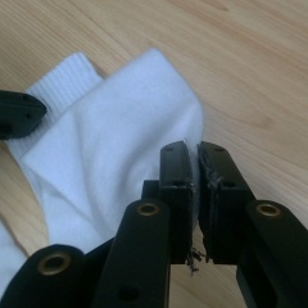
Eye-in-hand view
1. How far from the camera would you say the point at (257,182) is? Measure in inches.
Approximately 6.1 in
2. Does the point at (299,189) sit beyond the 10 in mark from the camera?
No
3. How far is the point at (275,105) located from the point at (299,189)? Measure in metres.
Approximately 0.053 m
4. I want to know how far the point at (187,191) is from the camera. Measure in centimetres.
Approximately 7.6 cm
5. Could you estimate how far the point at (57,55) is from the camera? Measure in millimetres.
Approximately 196 mm
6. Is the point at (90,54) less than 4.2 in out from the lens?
No
